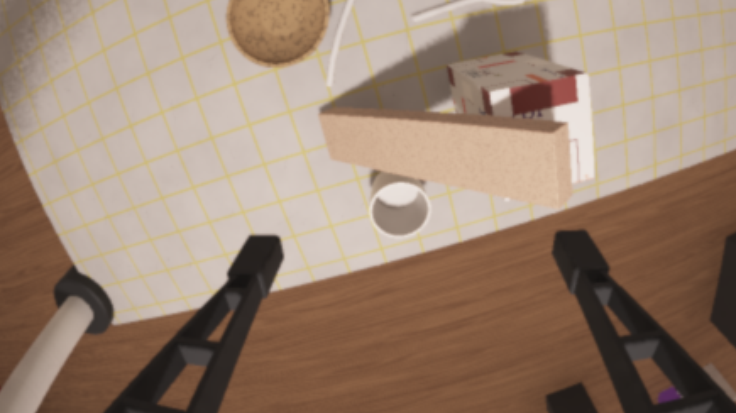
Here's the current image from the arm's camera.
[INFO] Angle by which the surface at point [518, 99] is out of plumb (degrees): 90
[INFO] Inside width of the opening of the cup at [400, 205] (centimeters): 4.9
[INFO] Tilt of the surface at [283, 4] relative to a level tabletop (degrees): 2
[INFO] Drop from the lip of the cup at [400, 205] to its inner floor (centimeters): 4.7
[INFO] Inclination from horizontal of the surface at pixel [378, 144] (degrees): 52
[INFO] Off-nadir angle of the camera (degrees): 26
